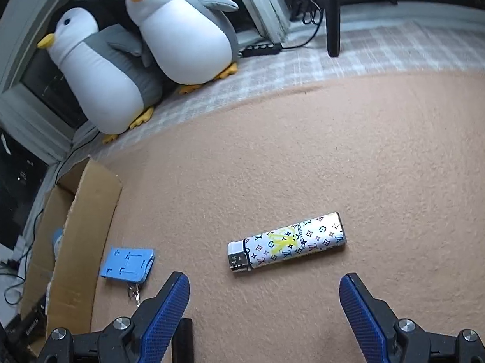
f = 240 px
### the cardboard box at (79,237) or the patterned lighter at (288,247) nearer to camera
patterned lighter

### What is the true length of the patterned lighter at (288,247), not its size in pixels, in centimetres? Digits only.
8.2

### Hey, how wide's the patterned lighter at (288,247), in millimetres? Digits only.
22

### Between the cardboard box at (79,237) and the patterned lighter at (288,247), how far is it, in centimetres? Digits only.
23.5

